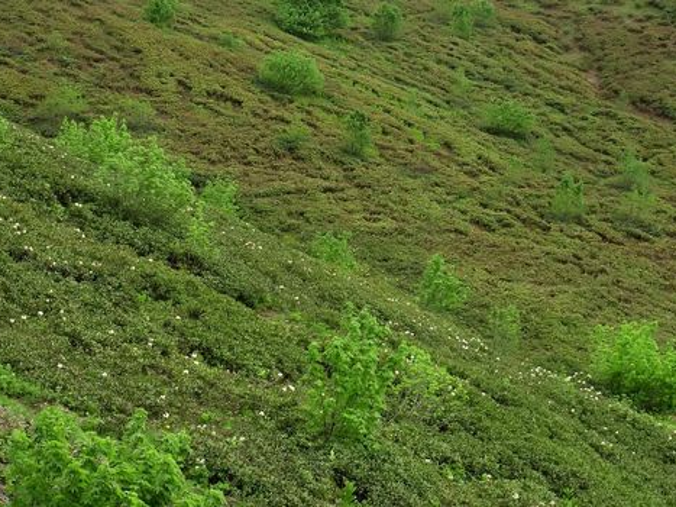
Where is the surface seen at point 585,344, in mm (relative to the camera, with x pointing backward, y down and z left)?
(-36359, 3421, -9311)

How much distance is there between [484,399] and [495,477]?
3433mm

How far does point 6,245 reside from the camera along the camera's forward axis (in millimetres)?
17116

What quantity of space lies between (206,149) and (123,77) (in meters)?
8.17

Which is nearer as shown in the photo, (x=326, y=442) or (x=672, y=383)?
(x=326, y=442)

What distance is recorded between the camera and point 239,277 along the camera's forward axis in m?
21.6

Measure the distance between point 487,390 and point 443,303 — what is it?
37.9ft

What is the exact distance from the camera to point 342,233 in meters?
38.8

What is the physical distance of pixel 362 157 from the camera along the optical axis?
51.4 metres

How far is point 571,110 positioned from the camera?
242 feet

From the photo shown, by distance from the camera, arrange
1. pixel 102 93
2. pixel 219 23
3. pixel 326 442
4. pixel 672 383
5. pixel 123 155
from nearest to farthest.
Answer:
pixel 326 442
pixel 123 155
pixel 672 383
pixel 102 93
pixel 219 23

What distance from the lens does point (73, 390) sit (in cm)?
1349

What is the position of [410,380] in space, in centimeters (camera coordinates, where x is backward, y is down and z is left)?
(-1819, 243, -138)

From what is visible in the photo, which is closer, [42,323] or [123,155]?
[42,323]

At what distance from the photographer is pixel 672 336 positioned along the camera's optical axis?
39299 mm

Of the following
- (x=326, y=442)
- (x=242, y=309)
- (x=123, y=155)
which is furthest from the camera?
(x=123, y=155)

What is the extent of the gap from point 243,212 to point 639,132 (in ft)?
137

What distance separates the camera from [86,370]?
14.2m

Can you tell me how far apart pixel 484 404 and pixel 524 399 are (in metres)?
1.99

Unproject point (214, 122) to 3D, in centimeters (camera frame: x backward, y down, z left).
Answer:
(-4924, -694, 652)

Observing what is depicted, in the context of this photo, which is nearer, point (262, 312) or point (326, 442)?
point (326, 442)

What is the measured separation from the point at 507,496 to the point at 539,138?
5143 centimetres

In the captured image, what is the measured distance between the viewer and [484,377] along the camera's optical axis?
2223 cm
